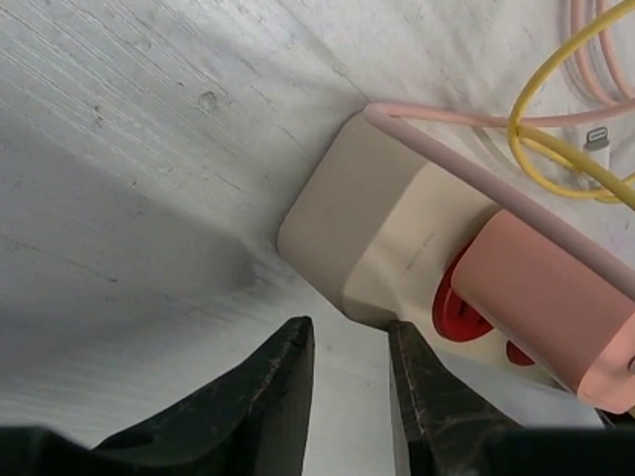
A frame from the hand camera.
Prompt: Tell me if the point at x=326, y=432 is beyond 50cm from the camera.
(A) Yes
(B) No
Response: B

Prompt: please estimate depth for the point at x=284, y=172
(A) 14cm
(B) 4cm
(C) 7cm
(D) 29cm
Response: A

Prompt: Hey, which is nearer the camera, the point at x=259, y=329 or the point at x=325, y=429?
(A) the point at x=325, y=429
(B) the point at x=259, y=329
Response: B

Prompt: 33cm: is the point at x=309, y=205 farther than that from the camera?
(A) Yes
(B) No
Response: B

